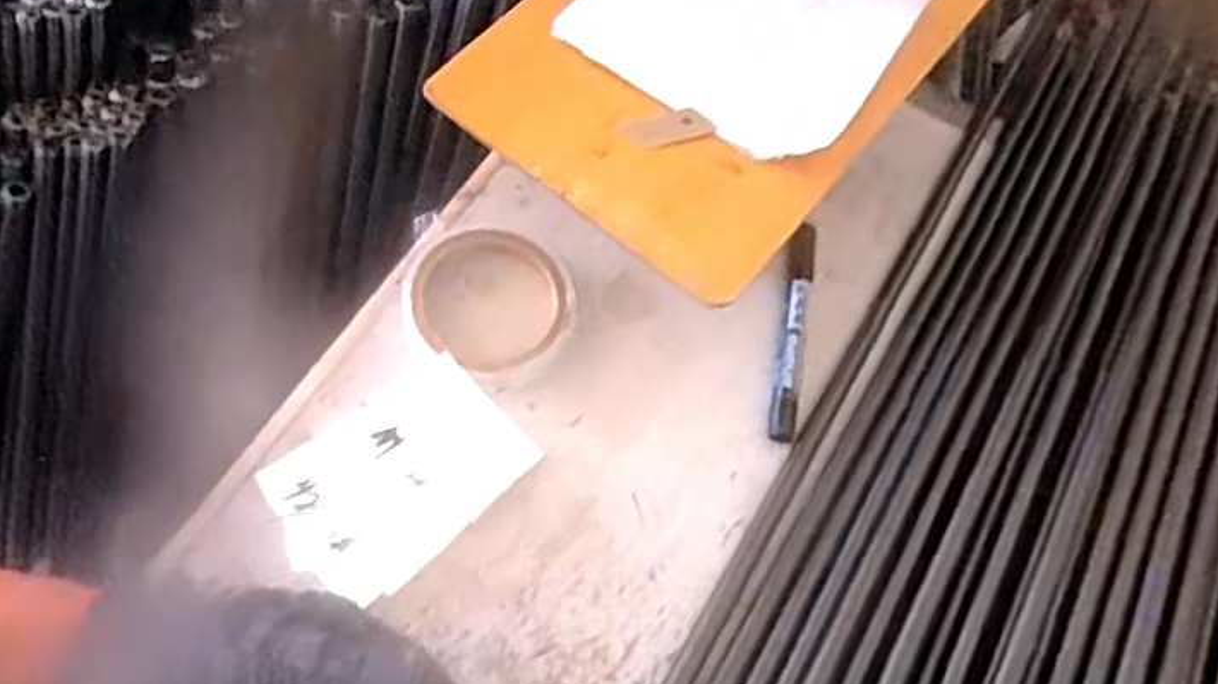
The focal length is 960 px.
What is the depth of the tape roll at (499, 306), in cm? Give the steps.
Edges: (426, 253), (555, 349)
Real span across the line of sight ≈ 9.3 cm
Span in pixels = √((555 - 426)² + (349 - 253)²) = 161 px
Depth = focal length · real span / span in pixels = 960 · 9.3 / 161 = 55.5 cm
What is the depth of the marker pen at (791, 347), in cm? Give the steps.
Edges: (803, 223), (780, 444)
Real span across the line of sight ≈ 12.9 cm
Span in pixels = √((803 - 780)² + (444 - 223)²) = 222 px
Depth = focal length · real span / span in pixels = 960 · 12.9 / 222 = 55.8 cm
